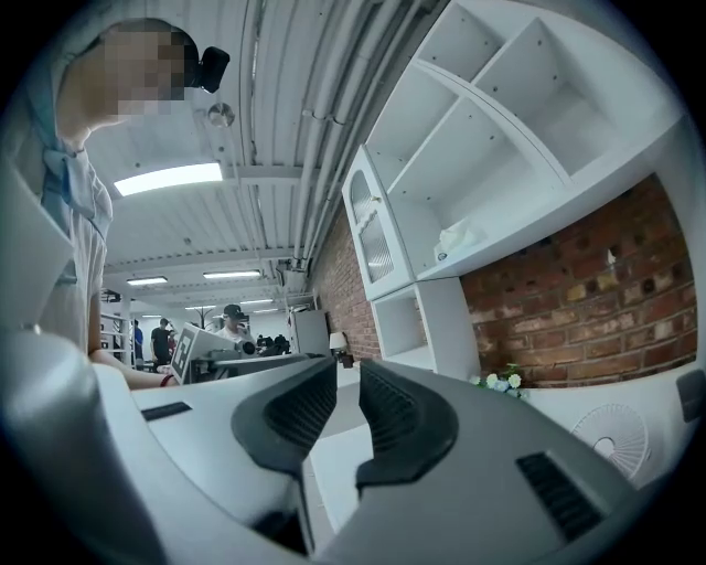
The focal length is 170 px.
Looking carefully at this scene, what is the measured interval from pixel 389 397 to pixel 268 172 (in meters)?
2.05

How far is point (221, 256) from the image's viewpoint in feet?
9.27

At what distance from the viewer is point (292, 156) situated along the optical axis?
151.2 centimetres

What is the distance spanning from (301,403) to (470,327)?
63.2 cm

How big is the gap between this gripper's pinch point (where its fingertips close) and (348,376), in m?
1.43

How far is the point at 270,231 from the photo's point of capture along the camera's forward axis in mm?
2708

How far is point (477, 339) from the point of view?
55.4 cm

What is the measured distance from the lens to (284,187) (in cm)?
188.3

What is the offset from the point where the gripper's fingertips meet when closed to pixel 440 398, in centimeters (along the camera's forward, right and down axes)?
(-5.1, 4.5, -0.2)

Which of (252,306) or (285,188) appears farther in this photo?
(252,306)

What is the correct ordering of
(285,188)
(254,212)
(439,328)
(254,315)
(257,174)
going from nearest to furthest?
(439,328)
(257,174)
(285,188)
(254,212)
(254,315)

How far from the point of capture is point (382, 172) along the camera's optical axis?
598 mm

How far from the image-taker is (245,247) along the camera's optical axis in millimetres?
2979

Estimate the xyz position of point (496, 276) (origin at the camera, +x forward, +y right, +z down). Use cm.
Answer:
(47.8, 52.2, -0.5)

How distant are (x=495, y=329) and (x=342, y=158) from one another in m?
1.60

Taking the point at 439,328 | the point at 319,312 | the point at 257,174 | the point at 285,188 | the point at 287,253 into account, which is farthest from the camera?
the point at 287,253

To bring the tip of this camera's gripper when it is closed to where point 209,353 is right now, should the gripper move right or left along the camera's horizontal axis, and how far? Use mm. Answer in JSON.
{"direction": "left", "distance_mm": 141}

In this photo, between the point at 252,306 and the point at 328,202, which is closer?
the point at 328,202

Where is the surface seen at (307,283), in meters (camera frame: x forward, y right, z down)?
(4.116, -1.083, 0.132)

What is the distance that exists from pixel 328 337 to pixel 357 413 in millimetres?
1633

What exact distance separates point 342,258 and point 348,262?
17.1cm

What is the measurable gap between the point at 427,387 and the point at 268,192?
2431 millimetres

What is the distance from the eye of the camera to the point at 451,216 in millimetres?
569

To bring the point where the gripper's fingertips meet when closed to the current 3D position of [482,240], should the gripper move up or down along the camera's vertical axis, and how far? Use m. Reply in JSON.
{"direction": "up", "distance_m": 0.138}

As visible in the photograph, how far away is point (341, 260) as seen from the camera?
6.510ft

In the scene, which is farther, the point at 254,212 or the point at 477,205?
the point at 254,212

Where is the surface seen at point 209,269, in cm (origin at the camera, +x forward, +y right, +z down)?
(308.3, -317.7, -18.0)
